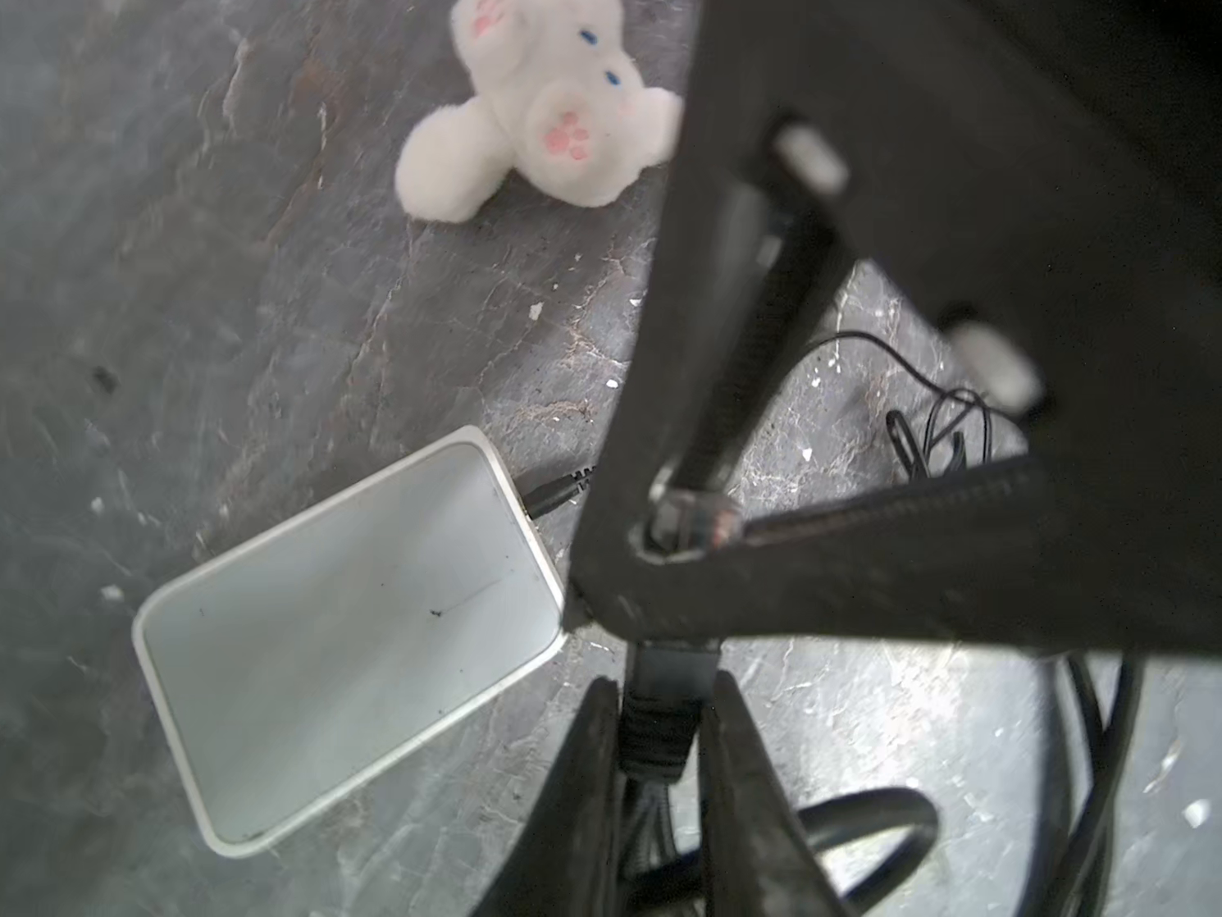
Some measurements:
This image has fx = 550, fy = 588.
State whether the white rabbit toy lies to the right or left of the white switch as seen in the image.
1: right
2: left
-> 1
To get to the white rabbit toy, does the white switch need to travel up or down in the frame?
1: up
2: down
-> 1
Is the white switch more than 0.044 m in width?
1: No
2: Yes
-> 2
